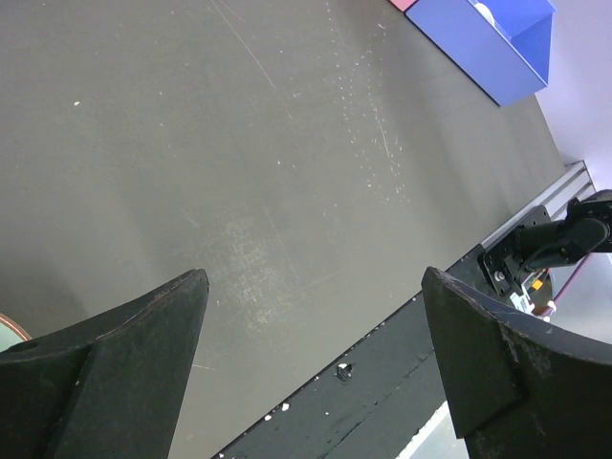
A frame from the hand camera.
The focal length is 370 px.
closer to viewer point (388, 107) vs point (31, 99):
Point (31, 99)
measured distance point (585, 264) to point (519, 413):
701 millimeters
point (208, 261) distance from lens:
307 millimeters
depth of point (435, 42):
521 millimeters
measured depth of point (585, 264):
633 millimeters
